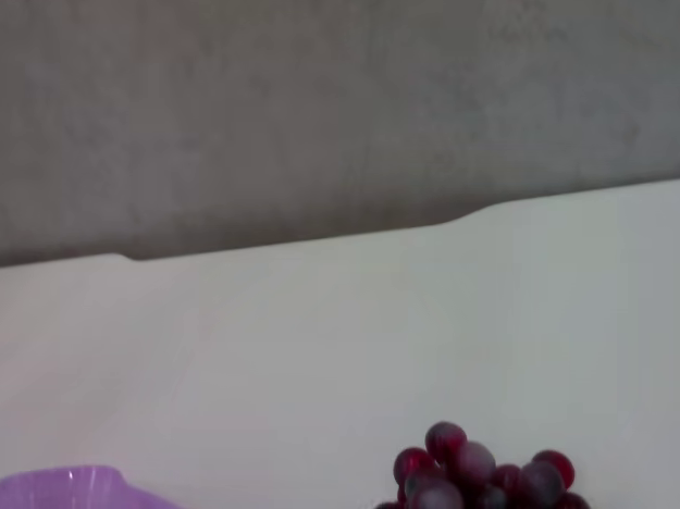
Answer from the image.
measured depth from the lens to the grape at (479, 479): 10.2 in
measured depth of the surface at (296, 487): 13.8 in
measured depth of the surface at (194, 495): 14.4 in
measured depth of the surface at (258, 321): 19.8 in
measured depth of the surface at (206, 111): 23.5 in
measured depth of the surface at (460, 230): 21.0 in
